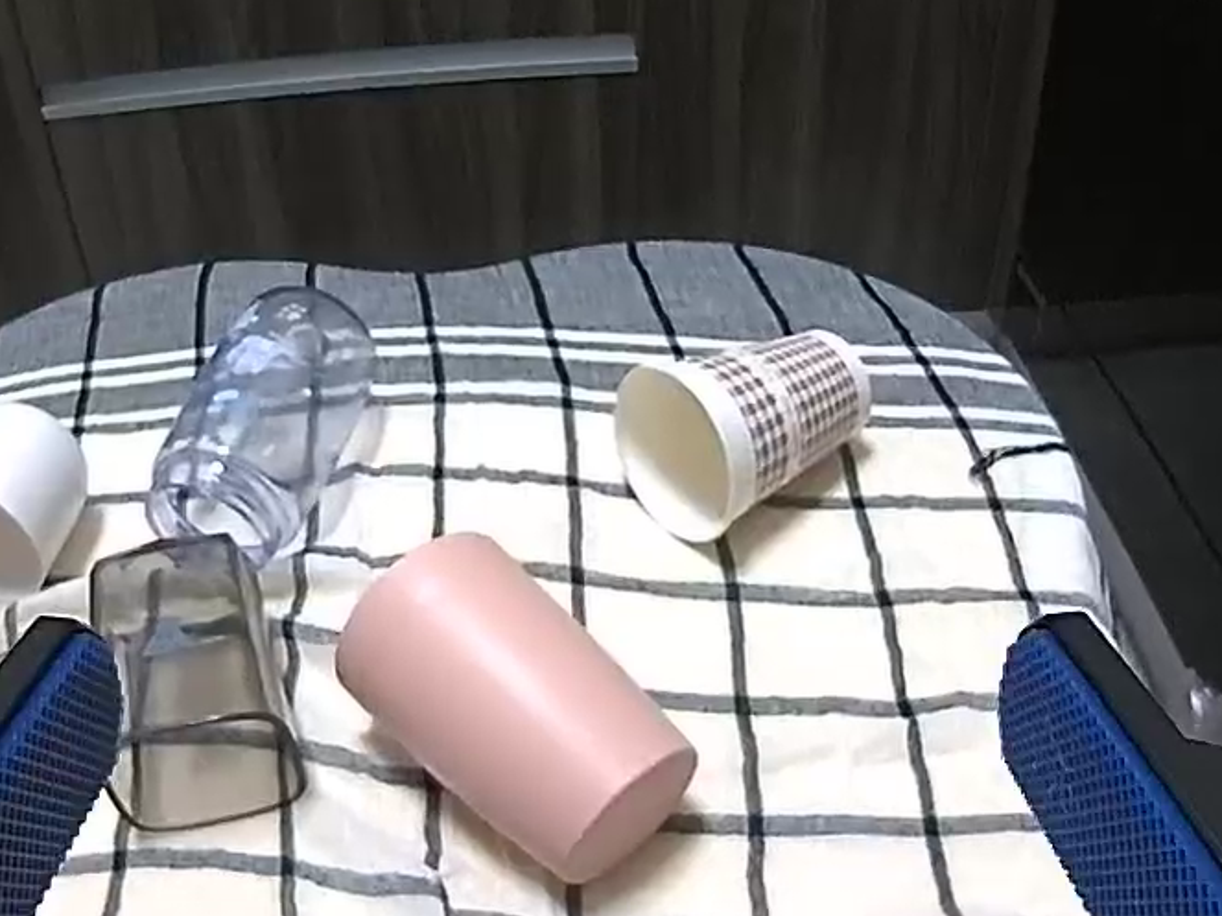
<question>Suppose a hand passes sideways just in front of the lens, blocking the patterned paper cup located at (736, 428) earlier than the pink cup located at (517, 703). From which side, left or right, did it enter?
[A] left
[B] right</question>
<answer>[B]</answer>
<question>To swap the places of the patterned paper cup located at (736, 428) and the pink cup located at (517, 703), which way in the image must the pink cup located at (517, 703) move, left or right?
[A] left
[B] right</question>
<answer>[B]</answer>
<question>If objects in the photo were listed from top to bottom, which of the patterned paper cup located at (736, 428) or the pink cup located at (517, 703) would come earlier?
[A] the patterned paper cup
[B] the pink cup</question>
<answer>[A]</answer>
